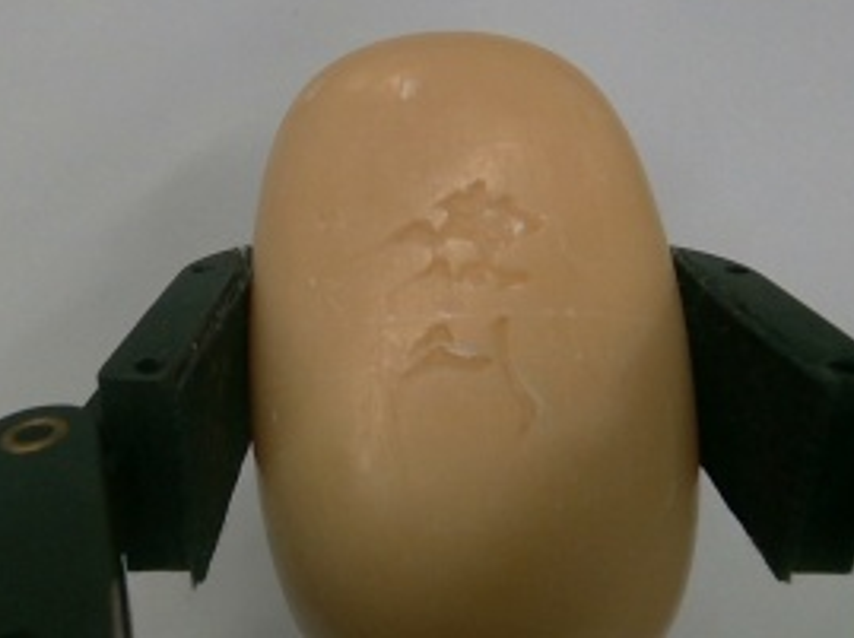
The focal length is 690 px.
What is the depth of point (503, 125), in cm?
8.3
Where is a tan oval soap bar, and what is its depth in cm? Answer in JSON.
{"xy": [474, 417], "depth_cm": 7.2}
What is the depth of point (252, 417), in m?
0.085
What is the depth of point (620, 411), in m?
0.074
